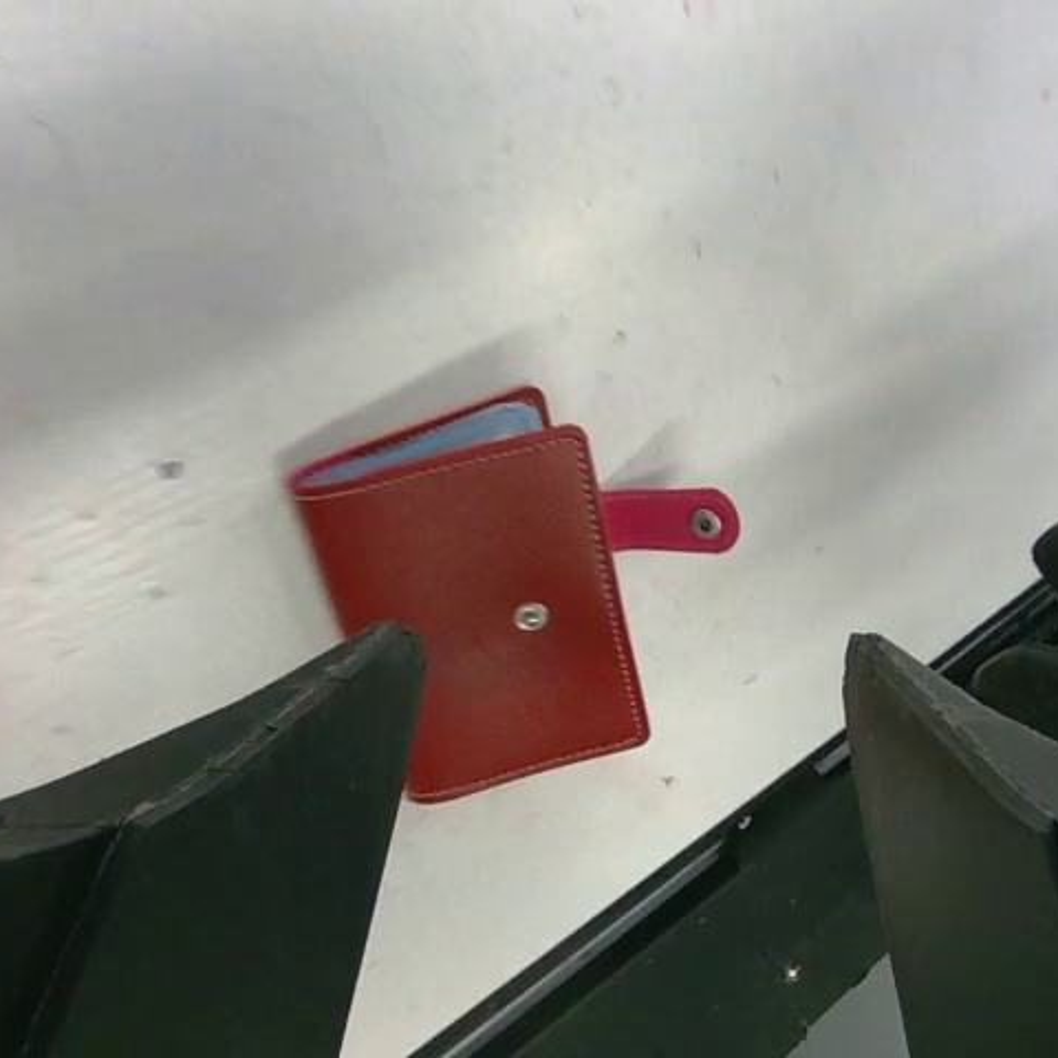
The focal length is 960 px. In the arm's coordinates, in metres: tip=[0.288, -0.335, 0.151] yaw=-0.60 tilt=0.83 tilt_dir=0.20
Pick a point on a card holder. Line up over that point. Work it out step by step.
Card holder: pixel (468, 530)
Spot straight below the gripper: (359, 485)
Gap right in the image: about 0.024 m
Gap up in the image: about -0.012 m
Image right, in the arm's axes = (cos(yaw), sin(yaw)) = (cos(-0.60), sin(-0.60)) = (0.825, -0.565)
Image up, in the arm's axes = (-sin(yaw), cos(yaw)) = (0.565, 0.825)
Move = gap right * image right + gap up * image up = 0.024 * (0.825, -0.565) + (-0.012) * (0.565, 0.825) = (0.013, -0.023) m
New position = tip + move = (0.288, -0.335) + (0.013, -0.023) = (0.301, -0.358) m
Distance to move = sqrt(0.013^2 + (-0.023)^2) = 0.026 m
Already lined up (within 0.02 m)? 0.026 >= 0.02, so no
